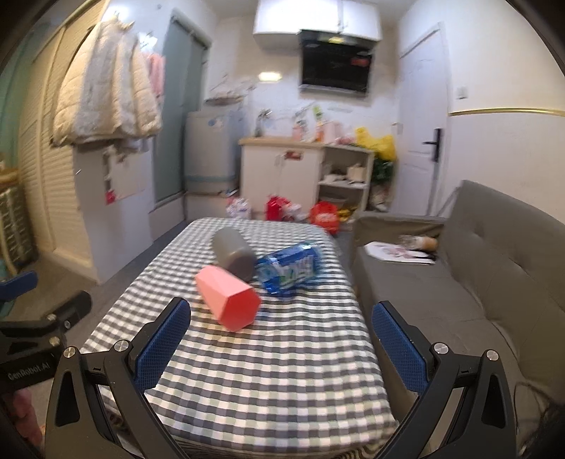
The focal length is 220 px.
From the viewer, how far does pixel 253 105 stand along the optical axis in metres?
2.043

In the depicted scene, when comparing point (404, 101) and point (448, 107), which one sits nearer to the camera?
point (448, 107)

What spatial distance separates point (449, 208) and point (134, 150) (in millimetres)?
2026

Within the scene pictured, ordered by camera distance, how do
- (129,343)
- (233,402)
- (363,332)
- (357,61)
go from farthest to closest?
1. (357,61)
2. (363,332)
3. (233,402)
4. (129,343)

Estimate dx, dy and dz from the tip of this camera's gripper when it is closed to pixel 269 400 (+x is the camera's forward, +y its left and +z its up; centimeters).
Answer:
(5.1, 1.4, -13.5)

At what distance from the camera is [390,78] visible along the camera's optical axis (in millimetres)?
1734

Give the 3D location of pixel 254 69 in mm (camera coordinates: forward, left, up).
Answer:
(1875, 316, 1860)

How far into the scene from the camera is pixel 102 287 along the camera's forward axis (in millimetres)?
960

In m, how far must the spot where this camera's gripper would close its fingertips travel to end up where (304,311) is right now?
0.200

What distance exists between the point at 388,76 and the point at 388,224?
1.969m

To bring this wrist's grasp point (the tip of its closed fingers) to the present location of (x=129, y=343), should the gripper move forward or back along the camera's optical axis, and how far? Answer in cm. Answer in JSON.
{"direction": "back", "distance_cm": 6.8}

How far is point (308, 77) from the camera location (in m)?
1.803

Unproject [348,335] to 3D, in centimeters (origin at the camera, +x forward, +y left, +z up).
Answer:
(26.6, -9.0, -13.5)

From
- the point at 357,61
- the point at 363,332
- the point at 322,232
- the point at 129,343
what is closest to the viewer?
the point at 129,343

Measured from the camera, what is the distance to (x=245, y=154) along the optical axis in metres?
1.897

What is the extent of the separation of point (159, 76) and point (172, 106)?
0.509 m

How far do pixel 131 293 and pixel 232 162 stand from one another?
1.821m

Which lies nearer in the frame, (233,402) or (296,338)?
(233,402)

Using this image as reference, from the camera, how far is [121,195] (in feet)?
3.647

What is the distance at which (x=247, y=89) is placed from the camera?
1.976 meters

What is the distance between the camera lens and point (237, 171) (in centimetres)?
208.2

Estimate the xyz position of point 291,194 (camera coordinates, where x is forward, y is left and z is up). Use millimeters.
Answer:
(1993, -83, 392)

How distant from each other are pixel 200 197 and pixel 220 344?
1.963 metres

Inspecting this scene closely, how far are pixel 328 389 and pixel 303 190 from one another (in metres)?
1.877

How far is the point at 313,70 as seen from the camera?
1749 mm

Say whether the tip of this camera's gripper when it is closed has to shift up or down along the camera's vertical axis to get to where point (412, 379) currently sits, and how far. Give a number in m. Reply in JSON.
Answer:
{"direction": "down", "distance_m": 0.018}

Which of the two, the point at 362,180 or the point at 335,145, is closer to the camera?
the point at 335,145
